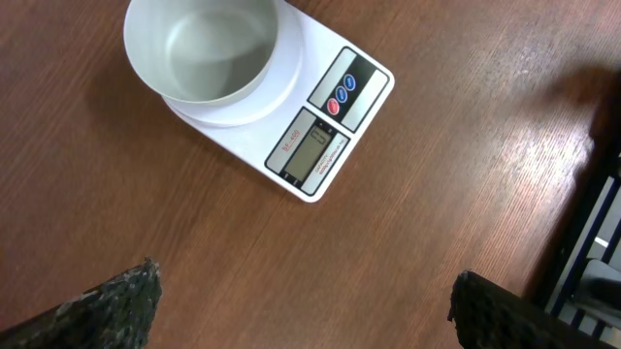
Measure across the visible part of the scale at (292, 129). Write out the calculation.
True size ≈ 15.1 cm
Opposite edges: (237, 156), (323, 26)
Size in pixels = √((323 - 237)² + (156 - 26)²) = 156 px
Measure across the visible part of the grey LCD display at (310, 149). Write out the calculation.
True size ≈ 5.1 cm
Opposite edges: (293, 175), (323, 131)
Size in pixels = √((323 - 293)² + (175 - 131)²) = 53 px
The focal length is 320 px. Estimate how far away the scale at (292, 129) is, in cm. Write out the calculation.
Depth = focal length · true size / size in pixels = 320 · 15.1 / 156 = 31.0 cm
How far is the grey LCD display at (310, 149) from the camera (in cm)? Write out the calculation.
Depth = focal length · true size / size in pixels = 320 · 5.1 / 53 = 30.8 cm
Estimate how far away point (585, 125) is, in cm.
32.2
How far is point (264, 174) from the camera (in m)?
0.29
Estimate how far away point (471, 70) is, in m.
0.33
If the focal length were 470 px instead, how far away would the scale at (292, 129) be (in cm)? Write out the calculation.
Depth = focal length · true size / size in pixels = 470 · 15.1 / 156 = 45.5 cm
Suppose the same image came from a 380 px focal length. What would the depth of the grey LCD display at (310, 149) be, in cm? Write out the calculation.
Depth = focal length · true size / size in pixels = 380 · 5.1 / 53 = 36.6 cm
